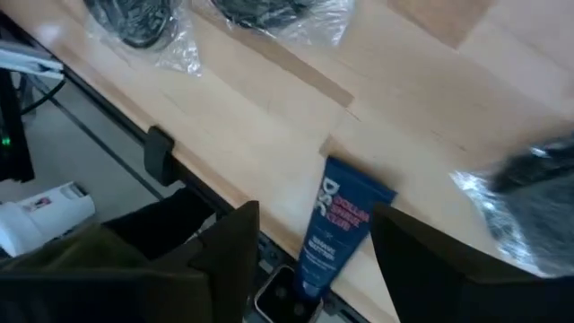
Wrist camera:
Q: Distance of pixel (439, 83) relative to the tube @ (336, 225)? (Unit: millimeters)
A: 97 millimetres
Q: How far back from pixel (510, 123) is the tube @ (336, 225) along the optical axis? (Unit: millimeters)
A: 55 millimetres
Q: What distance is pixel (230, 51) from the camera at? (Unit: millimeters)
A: 186 millimetres
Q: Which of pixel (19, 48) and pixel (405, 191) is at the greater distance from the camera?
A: pixel (19, 48)
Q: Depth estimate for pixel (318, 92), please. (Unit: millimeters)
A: 167 millimetres
